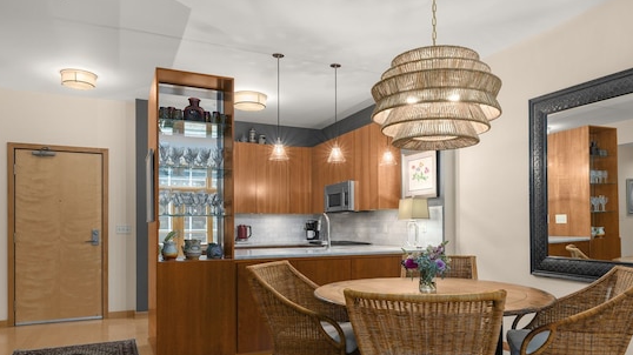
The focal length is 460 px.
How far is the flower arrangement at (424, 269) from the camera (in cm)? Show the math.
Opposite edges: (428, 245), (428, 293)
Actual size ~ 25.8 cm
Size in the image = 293 - 245 = 48 px
Depth = focal length * actual size / size in the image = 460 * 25.8 / 48 = 247.2 cm
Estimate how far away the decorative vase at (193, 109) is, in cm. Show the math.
Opposite edges: (194, 97), (194, 121)
Actual size ~ 20.4 cm
Size in the image = 121 - 97 = 24 px
Depth = focal length * actual size / size in the image = 460 * 20.4 / 24 = 391.0 cm
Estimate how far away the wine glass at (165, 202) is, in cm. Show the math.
Opposite edges: (165, 189), (165, 215)
Actual size ~ 21.1 cm
Size in the image = 215 - 189 = 26 px
Depth = focal length * actual size / size in the image = 460 * 21.1 / 26 = 373.3 cm
